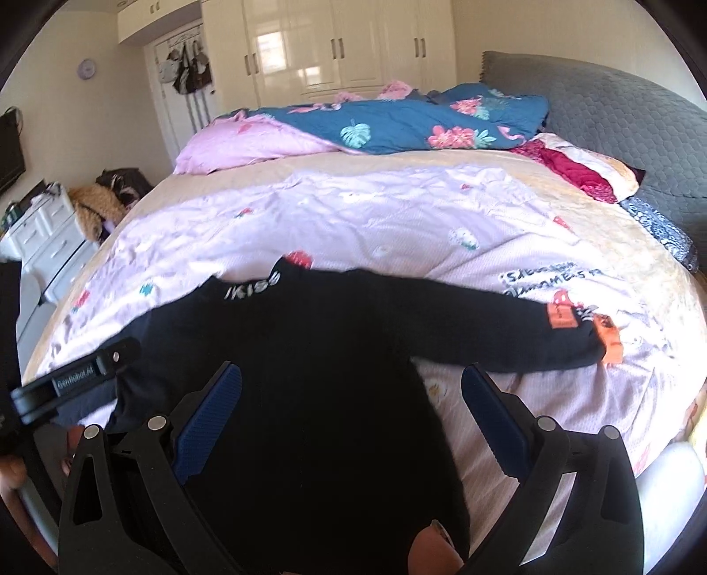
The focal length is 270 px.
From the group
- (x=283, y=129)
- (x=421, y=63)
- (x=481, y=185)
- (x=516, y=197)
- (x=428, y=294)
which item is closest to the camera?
(x=428, y=294)

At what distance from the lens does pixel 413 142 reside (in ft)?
2.94

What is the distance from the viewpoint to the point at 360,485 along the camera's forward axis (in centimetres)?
18.3

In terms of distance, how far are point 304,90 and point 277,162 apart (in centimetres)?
173.3

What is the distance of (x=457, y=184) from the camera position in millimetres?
619

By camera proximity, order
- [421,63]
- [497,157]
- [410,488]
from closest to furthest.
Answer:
[410,488] → [497,157] → [421,63]

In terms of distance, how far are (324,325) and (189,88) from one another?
3.46m

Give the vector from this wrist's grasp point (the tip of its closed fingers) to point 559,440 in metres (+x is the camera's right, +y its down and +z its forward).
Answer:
(0.059, 0.007, -0.077)

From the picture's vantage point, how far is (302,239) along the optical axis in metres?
0.49

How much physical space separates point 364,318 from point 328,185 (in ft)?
1.47

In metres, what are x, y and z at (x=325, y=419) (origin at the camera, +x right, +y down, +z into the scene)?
(-0.025, 0.123, 0.237)

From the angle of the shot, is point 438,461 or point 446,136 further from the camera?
point 446,136

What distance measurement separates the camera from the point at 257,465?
204 mm

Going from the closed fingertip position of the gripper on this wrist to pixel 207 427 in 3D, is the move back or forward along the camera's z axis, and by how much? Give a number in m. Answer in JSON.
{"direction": "back", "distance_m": 0.054}

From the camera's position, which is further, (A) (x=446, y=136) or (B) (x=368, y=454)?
(A) (x=446, y=136)

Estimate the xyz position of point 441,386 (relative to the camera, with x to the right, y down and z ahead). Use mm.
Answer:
(90, 96, 250)

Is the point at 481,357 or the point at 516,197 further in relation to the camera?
the point at 516,197

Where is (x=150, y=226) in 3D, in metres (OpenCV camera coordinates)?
(-0.571, -0.182, 0.596)

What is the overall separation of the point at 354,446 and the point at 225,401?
161 millimetres

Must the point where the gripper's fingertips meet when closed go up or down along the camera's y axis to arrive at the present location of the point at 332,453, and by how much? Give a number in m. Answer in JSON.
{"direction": "down", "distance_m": 0.109}

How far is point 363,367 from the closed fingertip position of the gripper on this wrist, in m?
0.15

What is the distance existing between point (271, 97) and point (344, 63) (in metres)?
0.77

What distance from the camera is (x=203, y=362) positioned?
300mm

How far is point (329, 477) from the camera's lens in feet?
0.63

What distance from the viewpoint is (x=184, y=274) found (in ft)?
1.46

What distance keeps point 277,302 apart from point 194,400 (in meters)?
0.29

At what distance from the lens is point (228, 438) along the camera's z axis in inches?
8.88
